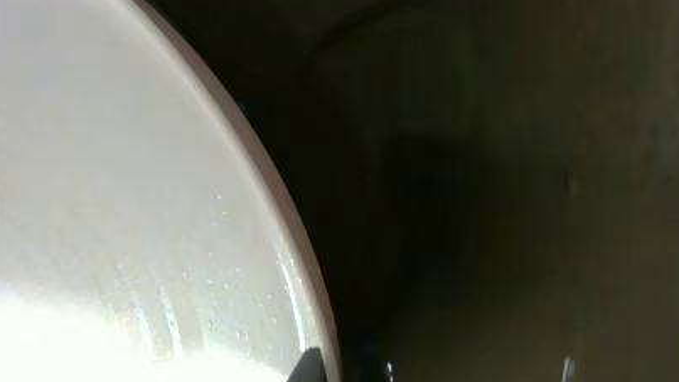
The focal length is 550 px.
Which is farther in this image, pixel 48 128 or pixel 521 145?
pixel 48 128

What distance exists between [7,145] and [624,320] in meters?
0.126

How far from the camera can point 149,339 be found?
0.403 feet

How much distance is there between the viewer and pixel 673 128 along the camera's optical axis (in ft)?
0.258

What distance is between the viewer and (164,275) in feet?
0.387

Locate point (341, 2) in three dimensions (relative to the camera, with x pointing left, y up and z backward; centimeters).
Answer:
(0.0, 3.1, -8.8)

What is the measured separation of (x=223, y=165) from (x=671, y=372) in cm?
8.5

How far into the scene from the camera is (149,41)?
4.01 inches

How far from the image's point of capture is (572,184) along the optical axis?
0.281 feet

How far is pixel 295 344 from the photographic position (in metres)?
0.106

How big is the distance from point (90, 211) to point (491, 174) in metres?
0.085

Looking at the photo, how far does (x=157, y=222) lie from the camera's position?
115 mm

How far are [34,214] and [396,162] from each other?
8.4 cm

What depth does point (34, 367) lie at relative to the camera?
0.134 metres

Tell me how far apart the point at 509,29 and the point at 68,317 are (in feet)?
0.374

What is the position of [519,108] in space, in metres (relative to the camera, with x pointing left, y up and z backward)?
(-0.028, 0.013, -0.085)

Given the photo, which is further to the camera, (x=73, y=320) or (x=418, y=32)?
(x=73, y=320)

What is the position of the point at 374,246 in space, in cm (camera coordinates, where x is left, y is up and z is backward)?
(-0.6, -1.0, -9.9)

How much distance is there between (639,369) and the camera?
91 mm

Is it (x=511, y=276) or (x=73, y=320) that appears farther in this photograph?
(x=73, y=320)
